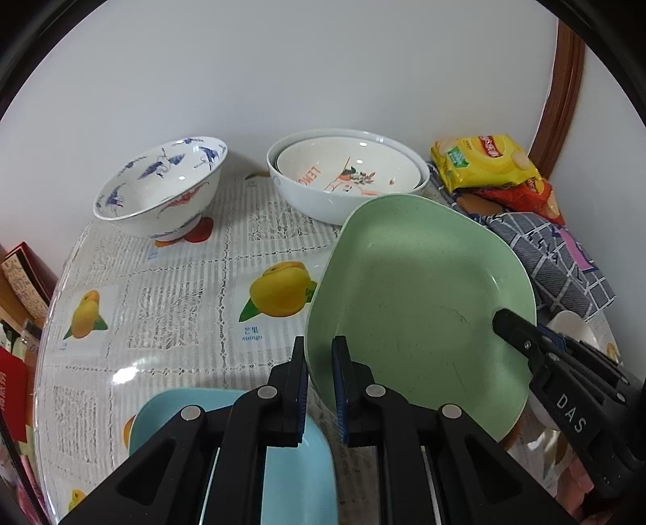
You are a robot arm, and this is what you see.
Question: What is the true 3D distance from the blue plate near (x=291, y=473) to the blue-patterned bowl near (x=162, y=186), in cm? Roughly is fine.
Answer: 38 cm

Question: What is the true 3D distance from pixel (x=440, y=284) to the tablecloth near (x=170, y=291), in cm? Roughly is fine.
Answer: 24 cm

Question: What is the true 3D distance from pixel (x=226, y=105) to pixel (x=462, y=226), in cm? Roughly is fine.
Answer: 33 cm

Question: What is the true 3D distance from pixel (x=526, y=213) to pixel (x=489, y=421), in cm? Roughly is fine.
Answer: 33 cm

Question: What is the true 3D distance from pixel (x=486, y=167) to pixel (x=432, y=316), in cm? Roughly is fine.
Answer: 31 cm

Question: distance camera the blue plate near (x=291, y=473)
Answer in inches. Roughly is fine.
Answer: 5 in

